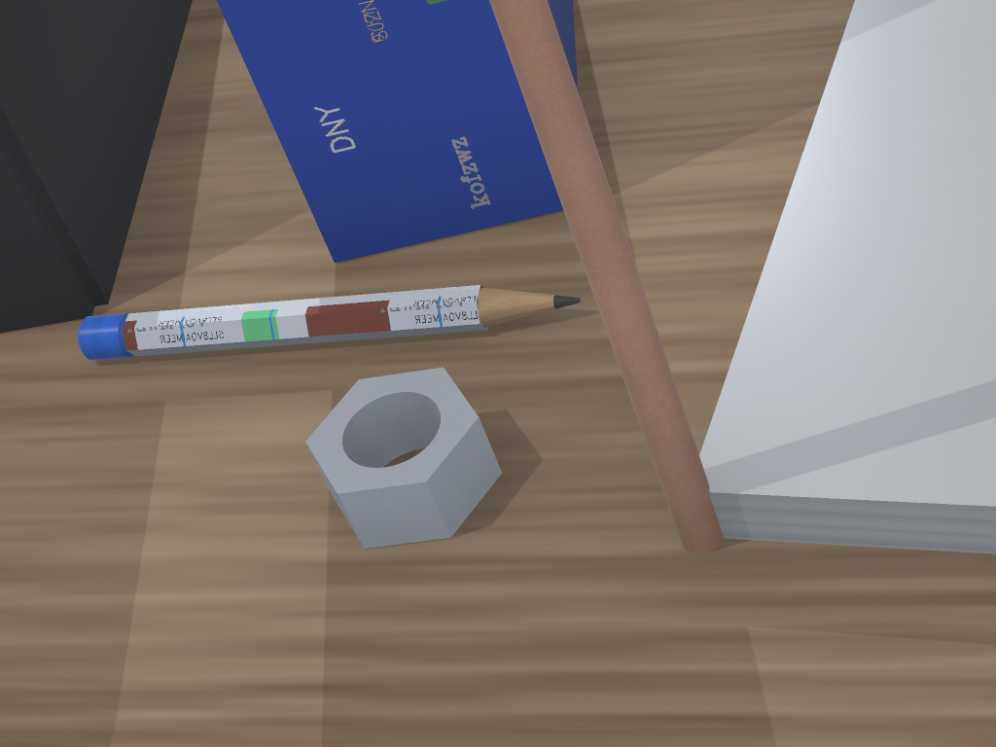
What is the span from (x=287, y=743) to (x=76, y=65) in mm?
194

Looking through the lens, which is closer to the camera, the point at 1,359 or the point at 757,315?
the point at 757,315

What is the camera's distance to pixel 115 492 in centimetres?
51.6

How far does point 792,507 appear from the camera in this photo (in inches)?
17.46

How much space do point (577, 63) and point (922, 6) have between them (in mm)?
89

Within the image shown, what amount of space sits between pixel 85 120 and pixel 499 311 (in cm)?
12.3

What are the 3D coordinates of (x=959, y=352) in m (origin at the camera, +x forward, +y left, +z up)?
(0.455, -0.088, 0.004)

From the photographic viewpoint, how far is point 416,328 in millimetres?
518

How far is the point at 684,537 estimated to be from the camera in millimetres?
454

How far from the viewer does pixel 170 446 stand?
0.522 metres

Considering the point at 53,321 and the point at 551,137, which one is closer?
the point at 551,137

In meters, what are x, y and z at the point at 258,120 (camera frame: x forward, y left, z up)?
(0.602, 0.061, 0.064)

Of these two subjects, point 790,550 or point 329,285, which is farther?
point 329,285

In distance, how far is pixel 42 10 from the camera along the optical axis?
553 mm

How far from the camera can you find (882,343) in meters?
0.463

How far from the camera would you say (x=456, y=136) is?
52.5 centimetres

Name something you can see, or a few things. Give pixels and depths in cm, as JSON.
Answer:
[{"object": "pencil", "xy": [309, 321], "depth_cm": 52.6}]

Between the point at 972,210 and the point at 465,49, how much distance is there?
11.3 cm
